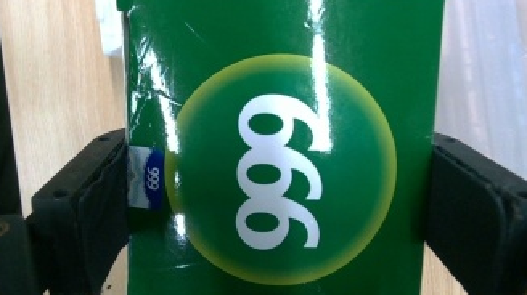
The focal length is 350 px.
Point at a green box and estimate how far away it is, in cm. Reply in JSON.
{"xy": [285, 93], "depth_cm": 7.8}
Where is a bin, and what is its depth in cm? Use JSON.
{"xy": [495, 53], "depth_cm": 29.2}
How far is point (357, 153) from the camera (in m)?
0.080
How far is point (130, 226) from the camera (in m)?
0.085
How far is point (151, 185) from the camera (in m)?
0.083
